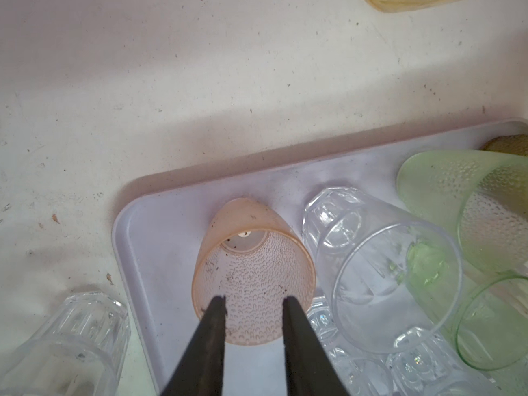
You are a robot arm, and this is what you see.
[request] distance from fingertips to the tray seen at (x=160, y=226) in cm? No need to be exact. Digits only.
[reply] 15
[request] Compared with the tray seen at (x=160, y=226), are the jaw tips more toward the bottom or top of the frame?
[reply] bottom
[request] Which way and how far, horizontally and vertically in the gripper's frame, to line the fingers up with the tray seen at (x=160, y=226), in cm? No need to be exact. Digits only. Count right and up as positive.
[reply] (-7, -6)
